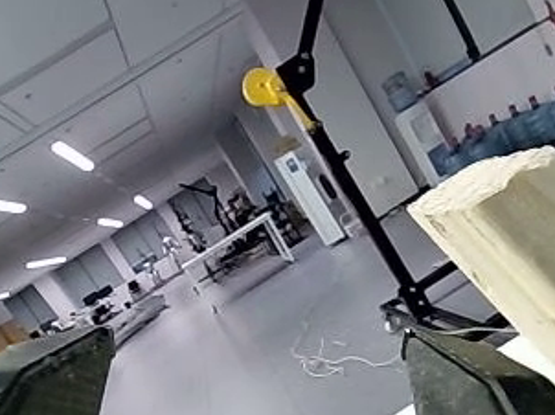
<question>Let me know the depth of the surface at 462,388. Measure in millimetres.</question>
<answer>77 mm</answer>
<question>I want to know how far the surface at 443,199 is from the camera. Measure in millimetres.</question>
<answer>114 mm</answer>
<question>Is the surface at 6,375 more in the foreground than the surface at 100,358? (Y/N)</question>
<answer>Y</answer>
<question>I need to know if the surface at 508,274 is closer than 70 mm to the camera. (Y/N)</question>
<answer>N</answer>
